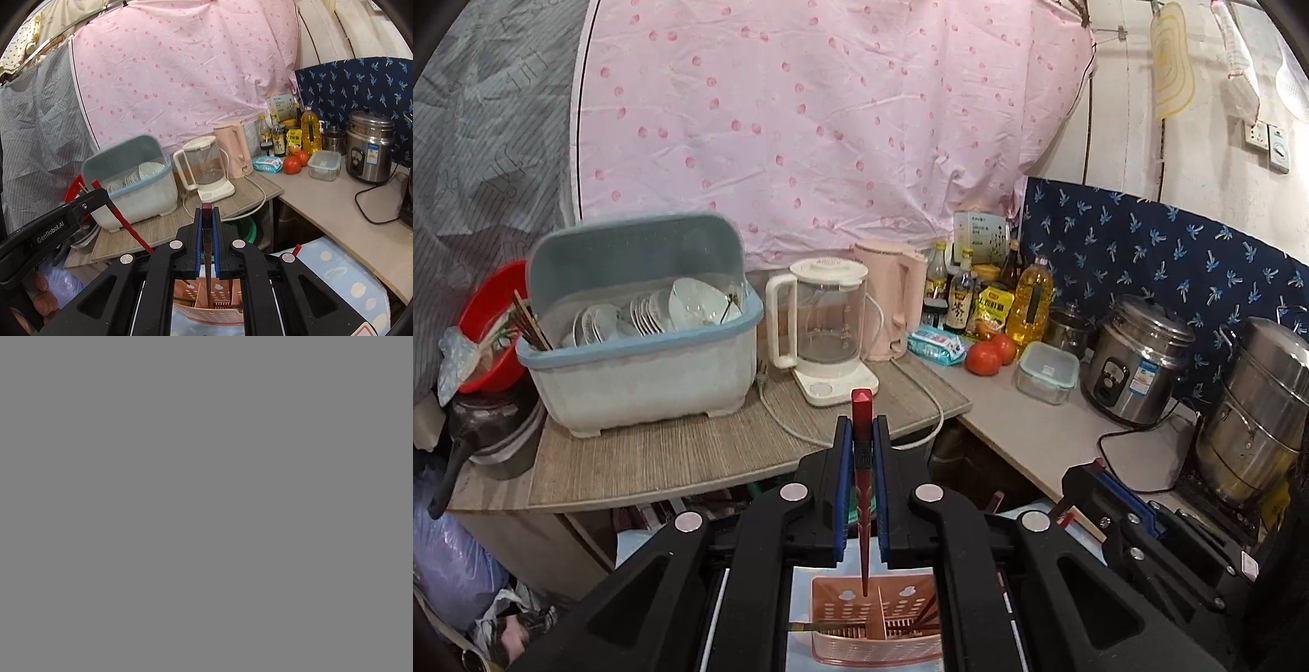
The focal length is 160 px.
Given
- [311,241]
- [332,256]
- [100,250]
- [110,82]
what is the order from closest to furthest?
[332,256] < [311,241] < [100,250] < [110,82]

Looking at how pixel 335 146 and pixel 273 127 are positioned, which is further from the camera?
pixel 273 127

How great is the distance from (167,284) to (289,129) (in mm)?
917

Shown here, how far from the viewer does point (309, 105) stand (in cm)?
85.8

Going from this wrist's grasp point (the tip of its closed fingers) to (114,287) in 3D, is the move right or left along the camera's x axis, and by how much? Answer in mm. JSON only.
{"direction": "left", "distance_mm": 39}

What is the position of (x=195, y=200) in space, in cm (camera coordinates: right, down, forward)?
(-5.0, 10.9, 65.3)

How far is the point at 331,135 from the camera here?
65.6 cm

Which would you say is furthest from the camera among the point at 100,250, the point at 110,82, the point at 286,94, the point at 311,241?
the point at 286,94

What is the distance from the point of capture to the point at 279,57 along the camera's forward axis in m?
0.716

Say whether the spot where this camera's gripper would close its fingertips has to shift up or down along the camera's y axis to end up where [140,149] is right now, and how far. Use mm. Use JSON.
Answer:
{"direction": "up", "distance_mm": 149}

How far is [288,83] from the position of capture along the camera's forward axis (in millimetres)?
853

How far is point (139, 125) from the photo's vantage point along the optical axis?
2.290 feet

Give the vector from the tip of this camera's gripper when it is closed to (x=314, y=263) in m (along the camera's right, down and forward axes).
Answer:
(0.280, 0.199, 0.175)

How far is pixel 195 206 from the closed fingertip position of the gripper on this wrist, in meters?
0.498

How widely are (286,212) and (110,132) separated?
0.958 m

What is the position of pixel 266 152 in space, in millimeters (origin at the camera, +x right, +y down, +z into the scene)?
(326, -116, 842)

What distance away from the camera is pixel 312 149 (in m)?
0.675

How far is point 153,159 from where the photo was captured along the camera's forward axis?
0.709 meters

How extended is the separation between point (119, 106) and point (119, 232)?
573mm

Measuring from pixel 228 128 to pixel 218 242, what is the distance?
0.604 meters

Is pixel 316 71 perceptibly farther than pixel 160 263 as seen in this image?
Yes

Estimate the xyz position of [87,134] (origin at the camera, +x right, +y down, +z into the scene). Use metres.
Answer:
(-0.603, -0.199, 0.623)

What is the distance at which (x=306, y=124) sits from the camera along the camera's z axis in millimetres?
644

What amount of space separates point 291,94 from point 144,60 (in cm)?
94.2

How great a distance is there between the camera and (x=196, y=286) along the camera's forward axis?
26.4 cm

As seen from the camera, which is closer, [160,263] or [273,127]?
[160,263]

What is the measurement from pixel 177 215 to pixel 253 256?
0.557 m
